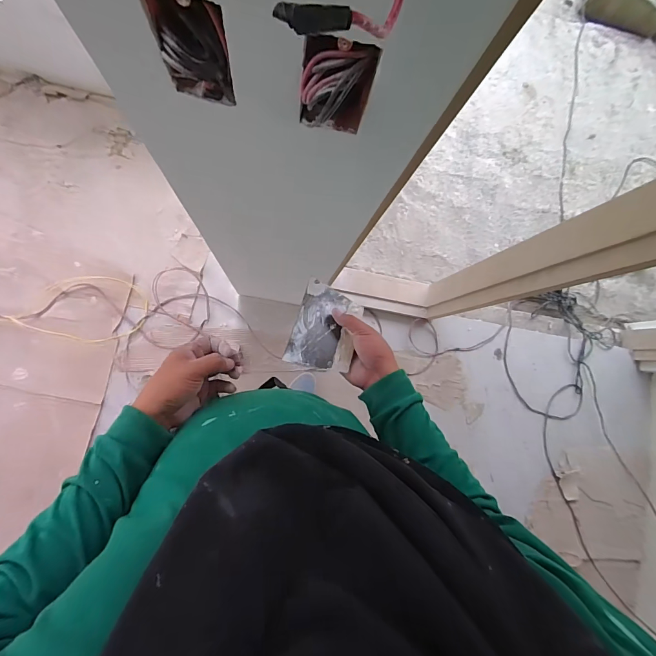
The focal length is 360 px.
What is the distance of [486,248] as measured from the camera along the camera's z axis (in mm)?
1757

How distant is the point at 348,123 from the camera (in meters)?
0.33

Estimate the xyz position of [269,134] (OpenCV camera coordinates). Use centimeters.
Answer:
(-9.9, -32.7, 60.7)

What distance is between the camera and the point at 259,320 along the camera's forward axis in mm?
1432

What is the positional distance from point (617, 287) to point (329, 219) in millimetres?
1851

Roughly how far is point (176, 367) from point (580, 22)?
8.450 ft

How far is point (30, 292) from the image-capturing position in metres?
1.34

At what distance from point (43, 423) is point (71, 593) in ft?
4.79

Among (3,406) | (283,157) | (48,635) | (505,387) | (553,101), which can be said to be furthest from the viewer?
(553,101)

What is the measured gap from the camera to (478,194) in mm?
1758

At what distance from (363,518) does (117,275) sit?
57.53 inches

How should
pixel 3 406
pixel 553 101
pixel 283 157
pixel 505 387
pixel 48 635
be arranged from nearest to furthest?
pixel 48 635
pixel 283 157
pixel 3 406
pixel 505 387
pixel 553 101

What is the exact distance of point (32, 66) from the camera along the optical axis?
5.467ft

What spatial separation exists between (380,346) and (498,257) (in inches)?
27.43

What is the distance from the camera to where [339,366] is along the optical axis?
0.53 meters

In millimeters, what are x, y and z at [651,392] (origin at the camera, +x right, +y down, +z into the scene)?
(1603, 318, 1778)

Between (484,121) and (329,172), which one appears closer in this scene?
(329,172)

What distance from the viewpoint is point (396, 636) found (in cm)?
17.3

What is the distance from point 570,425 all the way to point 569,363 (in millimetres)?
298

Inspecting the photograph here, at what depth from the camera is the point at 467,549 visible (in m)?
0.22

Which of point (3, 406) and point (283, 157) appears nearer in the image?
point (283, 157)

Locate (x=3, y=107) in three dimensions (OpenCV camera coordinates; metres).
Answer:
(-1.265, -0.859, 1.400)
